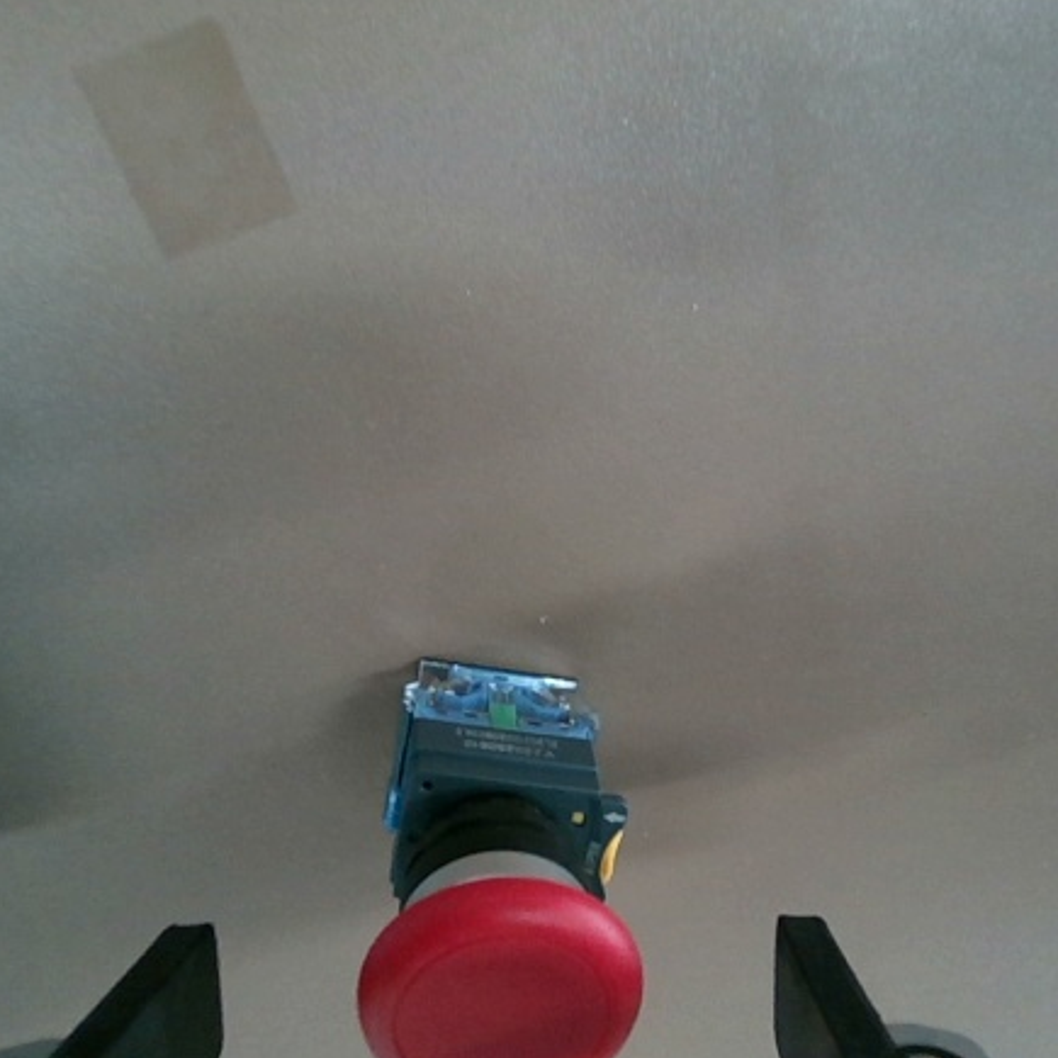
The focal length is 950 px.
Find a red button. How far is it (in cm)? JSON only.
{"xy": [502, 983], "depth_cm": 13.1}
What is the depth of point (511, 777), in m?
0.157
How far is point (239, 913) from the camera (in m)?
0.209
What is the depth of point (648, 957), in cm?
22.6
